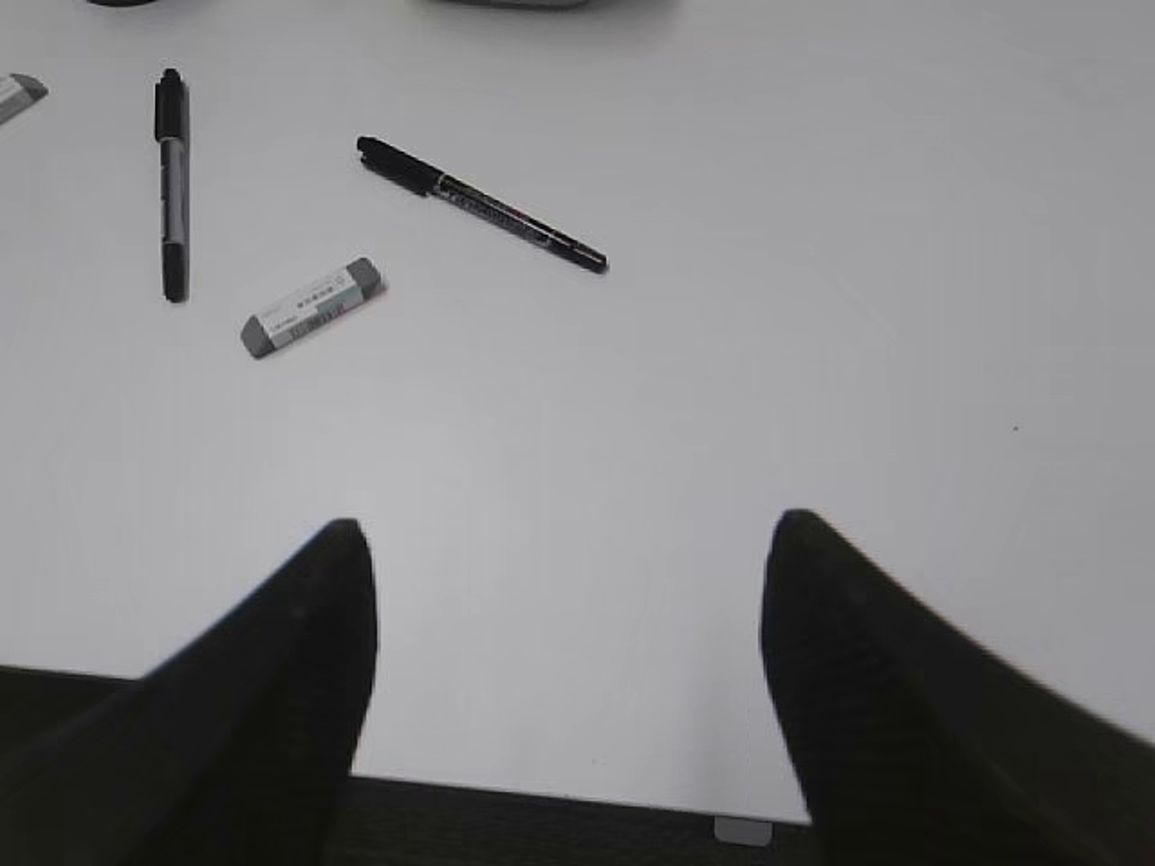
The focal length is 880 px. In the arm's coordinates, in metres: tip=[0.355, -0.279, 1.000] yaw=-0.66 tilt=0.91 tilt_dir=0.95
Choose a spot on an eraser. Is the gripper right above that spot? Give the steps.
Eraser: at (338, 293)
Spot straight below the gripper: (595, 756)
Gap right in the image ≈ -0.107 m
Gap up in the image ≈ 0.190 m
Image right, in the arm's axes = (cos(yaw), sin(yaw)) = (cos(-0.66), sin(-0.66)) = (0.790, -0.613)
Image up, in the arm's axes = (-sin(yaw), cos(yaw)) = (0.613, 0.790)
Move = gap right × image right + gap up × image up = -0.107 × (0.790, -0.613) + 0.190 × (0.613, 0.790) = (0.032, 0.216) m
Target = tip + move = (0.355, -0.279) + (0.032, 0.216) = (0.387, -0.063) m
Distance to move = √(0.032² + 0.216²) = 0.218 m
Lined up (within 0.02 m)? 0.218 ≥ 0.02, so no
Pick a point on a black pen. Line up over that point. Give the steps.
Black pen: at (383, 157)
Spot straight below the gripper: (595, 756)
Gap right in the image ≈ -0.094 m
Gap up in the image ≈ 0.268 m
Image right, in the arm's axes = (cos(yaw), sin(yaw)) = (cos(-0.66), sin(-0.66)) = (0.790, -0.613)
Image up, in the arm's axes = (-sin(yaw), cos(yaw)) = (0.613, 0.790)
Move = gap right × image right + gap up × image up = -0.094 × (0.790, -0.613) + 0.268 × (0.613, 0.790) = (0.090, 0.269) m
Target = tip + move = (0.355, -0.279) + (0.090, 0.269) = (0.445, -0.010) m
Distance to move = √(0.090² + 0.269²) = 0.284 m
Lined up already (within 0.02 m)? 0.284 ≥ 0.02, so no
